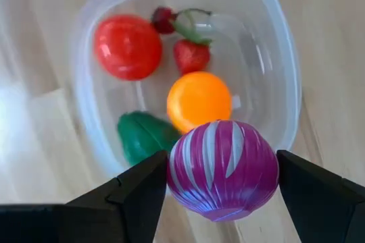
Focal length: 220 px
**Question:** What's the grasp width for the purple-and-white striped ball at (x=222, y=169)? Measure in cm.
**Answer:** 4.5 centimeters.

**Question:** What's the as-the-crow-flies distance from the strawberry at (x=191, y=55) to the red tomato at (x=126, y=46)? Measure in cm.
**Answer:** 5.2 centimeters.

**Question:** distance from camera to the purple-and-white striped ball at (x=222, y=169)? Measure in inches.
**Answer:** 3.3 inches.

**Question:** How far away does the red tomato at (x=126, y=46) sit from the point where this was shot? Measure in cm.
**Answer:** 17.2 centimeters.

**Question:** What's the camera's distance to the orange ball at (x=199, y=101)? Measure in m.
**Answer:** 0.167 meters.

